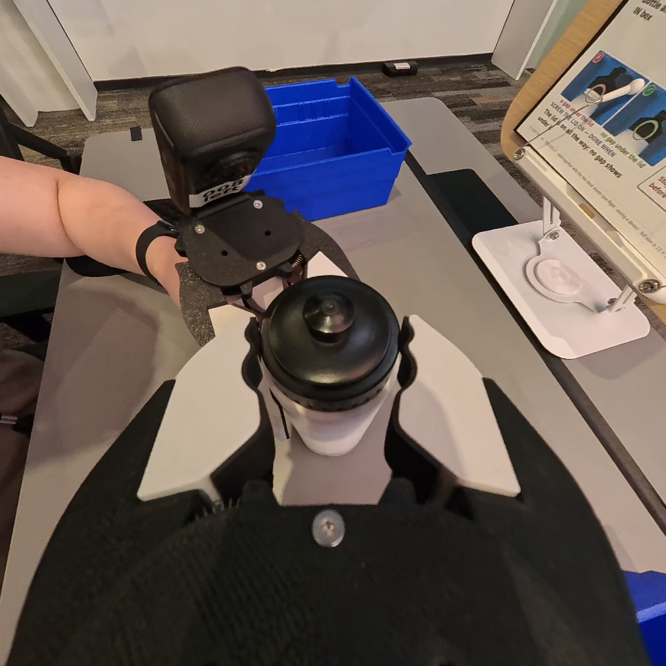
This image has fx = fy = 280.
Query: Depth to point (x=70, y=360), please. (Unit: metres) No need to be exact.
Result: 0.33 metres
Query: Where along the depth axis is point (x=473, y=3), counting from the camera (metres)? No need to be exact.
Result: 2.26 metres
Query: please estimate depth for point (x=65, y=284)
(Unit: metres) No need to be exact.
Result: 0.38 metres
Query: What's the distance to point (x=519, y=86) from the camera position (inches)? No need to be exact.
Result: 95 inches
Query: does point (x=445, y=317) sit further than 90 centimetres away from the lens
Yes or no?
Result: no
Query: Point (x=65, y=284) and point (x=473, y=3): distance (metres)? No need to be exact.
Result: 3.54 metres
